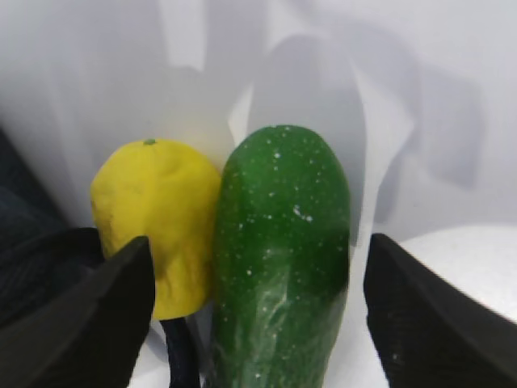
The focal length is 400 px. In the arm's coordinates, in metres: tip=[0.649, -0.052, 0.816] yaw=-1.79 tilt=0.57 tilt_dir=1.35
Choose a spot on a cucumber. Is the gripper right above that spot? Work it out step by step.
Cucumber: pixel (283, 221)
Going straight down, the gripper lands at: (256, 262)
Error right in the picture: about 0.010 m
Error up in the picture: about 0.020 m
Picture right, in the arm's axes = (cos(yaw), sin(yaw)) = (cos(-1.79), sin(-1.79)) = (-0.217, -0.976)
Picture up, in the arm's axes = (-sin(yaw), cos(yaw)) = (0.976, -0.217)
Move = error right * picture right + error up * picture up = 0.010 * (-0.217, -0.976) + 0.020 * (0.976, -0.217) = (0.017, -0.014) m
Target = tip + move = (0.649, -0.052) + (0.017, -0.014) = (0.666, -0.066) m
Distance to move = sqrt(0.017^2 + (-0.014)^2) = 0.022 m
Lined up (within 0.02 m)? 0.022 >= 0.02, so no
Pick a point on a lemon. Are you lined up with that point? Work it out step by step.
Lemon: pixel (155, 190)
Going straight down, the gripper lands at: (256, 262)
Error right in the picture: about -0.036 m
Error up in the picture: about 0.016 m
Picture right, in the arm's axes = (cos(yaw), sin(yaw)) = (cos(-1.79), sin(-1.79)) = (-0.217, -0.976)
Picture up, in the arm's axes = (-sin(yaw), cos(yaw)) = (0.976, -0.217)
Move = error right * picture right + error up * picture up = -0.036 * (-0.217, -0.976) + 0.016 * (0.976, -0.217) = (0.023, 0.032) m
Target = tip + move = (0.649, -0.052) + (0.023, 0.032) = (0.672, -0.020) m
Distance to move = sqrt(0.023^2 + 0.032^2) = 0.039 m
Lined up (within 0.02 m)? 0.039 >= 0.02, so no
